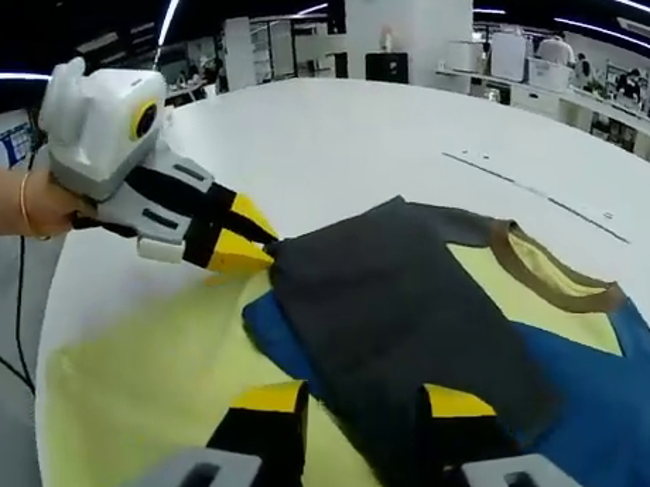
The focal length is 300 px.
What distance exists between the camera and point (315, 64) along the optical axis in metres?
5.018

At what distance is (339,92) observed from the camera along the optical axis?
3.212 feet

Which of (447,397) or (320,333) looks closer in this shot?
(447,397)

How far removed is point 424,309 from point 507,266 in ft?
0.285

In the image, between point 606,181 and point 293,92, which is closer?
point 606,181

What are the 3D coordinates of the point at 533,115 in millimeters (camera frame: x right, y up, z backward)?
(630, 406, -694)

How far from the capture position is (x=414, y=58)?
2.077m

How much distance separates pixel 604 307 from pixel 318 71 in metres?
5.991

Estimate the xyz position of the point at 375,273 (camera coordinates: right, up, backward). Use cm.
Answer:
(3.6, -2.1, -21.1)

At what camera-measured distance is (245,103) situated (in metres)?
0.979

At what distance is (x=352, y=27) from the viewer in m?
2.378

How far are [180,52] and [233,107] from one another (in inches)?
219.47

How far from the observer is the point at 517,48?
1.447 m

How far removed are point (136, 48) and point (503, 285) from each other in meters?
6.911

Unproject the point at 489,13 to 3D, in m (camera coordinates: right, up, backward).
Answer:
(3.104, 4.668, -3.938)

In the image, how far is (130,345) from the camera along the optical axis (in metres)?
0.178

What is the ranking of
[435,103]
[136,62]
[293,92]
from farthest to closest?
[136,62] > [293,92] > [435,103]

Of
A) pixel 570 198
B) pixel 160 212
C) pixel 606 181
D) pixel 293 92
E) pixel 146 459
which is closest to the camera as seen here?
pixel 146 459

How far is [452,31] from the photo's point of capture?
208.8cm

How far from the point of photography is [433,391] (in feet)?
0.317

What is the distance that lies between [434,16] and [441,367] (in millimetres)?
2866

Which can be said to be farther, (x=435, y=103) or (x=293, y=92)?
(x=293, y=92)

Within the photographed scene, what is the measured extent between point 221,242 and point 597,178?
1.815 feet
